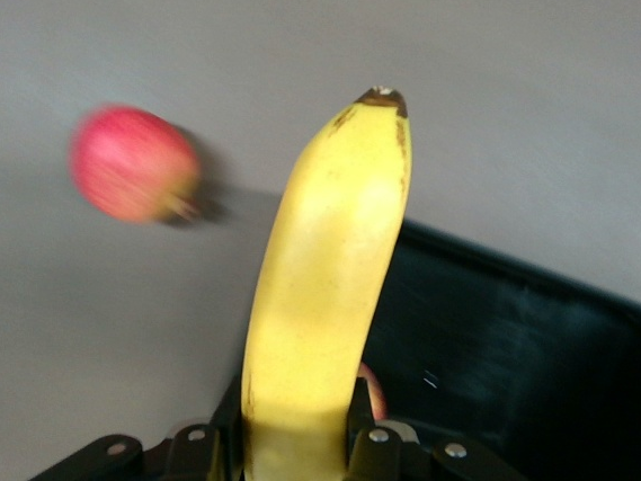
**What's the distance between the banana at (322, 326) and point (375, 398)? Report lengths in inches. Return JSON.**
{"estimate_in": 10.8}

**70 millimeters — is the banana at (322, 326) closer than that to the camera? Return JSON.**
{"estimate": false}

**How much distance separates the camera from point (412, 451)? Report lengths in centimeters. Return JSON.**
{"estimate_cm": 11.9}

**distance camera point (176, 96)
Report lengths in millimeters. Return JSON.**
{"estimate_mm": 336}

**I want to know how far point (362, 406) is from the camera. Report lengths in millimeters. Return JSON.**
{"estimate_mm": 137}

